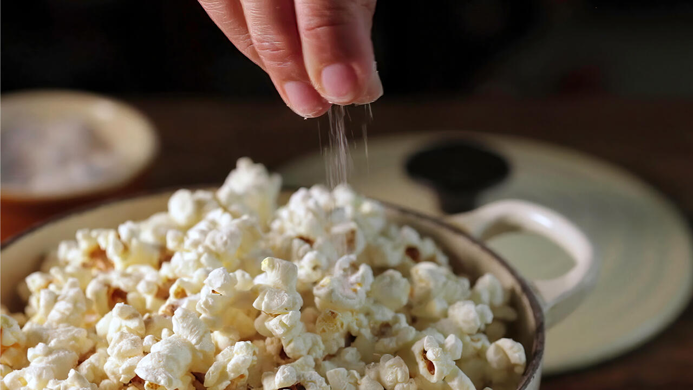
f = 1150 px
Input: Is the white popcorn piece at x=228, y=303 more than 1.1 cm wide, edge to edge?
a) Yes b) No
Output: a
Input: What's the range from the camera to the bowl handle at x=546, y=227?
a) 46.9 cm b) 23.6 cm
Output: a
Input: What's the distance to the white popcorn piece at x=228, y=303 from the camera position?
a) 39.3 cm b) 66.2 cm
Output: a
